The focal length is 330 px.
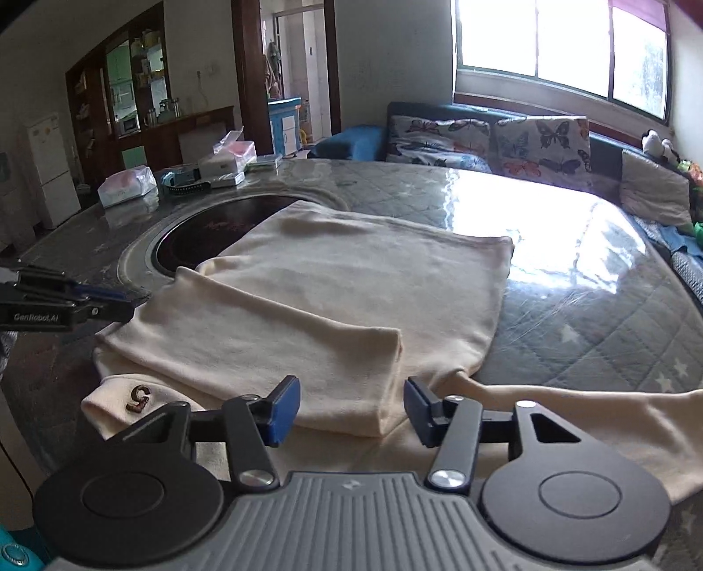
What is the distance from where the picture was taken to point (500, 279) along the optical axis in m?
0.273

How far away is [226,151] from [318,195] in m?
0.261

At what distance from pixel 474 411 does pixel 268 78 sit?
13.326ft

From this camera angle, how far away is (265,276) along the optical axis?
29.3 centimetres

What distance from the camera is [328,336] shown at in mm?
221

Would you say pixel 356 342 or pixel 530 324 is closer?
pixel 356 342

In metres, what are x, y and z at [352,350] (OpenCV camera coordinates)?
(0.001, 0.029, 0.206)

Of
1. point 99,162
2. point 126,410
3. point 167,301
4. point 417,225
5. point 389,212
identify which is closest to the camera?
point 126,410

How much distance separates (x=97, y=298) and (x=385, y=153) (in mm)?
1849

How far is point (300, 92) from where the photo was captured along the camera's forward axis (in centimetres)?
367.3

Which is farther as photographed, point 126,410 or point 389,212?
point 389,212

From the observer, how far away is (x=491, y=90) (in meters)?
2.015

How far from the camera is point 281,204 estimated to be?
0.460 metres

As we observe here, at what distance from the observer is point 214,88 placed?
2119 mm

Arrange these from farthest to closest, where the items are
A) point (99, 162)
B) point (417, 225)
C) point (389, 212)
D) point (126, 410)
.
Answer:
point (99, 162) → point (389, 212) → point (417, 225) → point (126, 410)

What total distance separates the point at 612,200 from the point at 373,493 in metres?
2.260

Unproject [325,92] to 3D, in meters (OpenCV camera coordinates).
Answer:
(-0.366, -3.007, 3.933)

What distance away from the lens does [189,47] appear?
1.886 m

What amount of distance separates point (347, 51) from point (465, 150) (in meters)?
1.070

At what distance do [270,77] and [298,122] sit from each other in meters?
0.696

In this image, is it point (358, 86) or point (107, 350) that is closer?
point (107, 350)

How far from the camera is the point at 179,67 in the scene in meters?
2.026

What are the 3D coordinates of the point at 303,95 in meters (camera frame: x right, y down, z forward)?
(-0.646, -2.808, 3.700)
